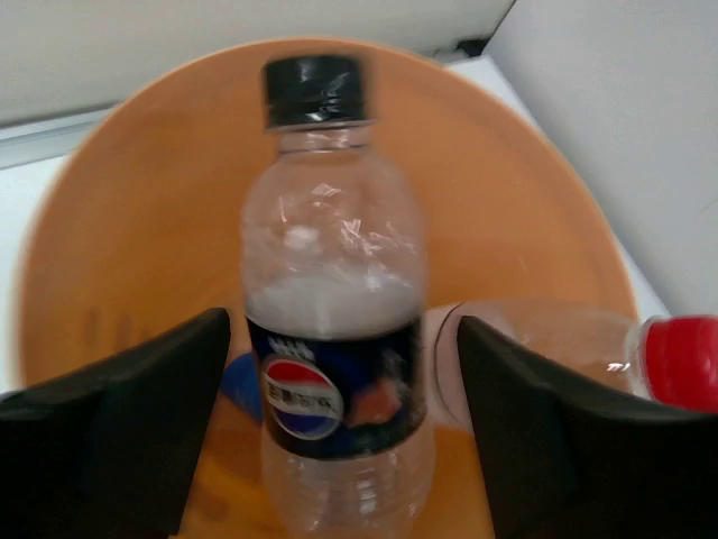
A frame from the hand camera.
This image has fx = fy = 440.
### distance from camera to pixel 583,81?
21.3 in

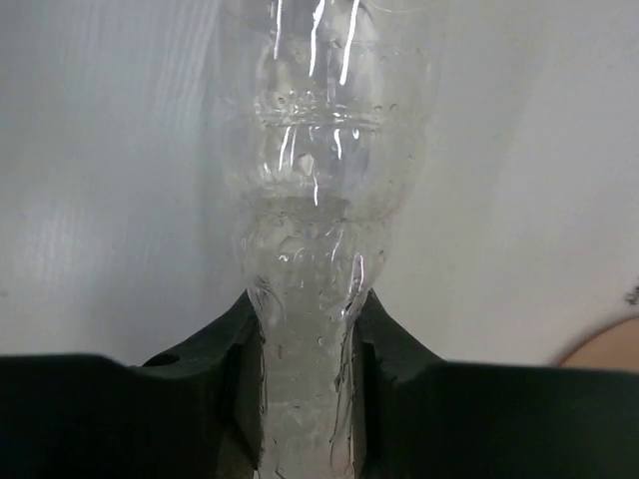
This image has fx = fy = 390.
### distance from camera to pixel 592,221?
8.4 in

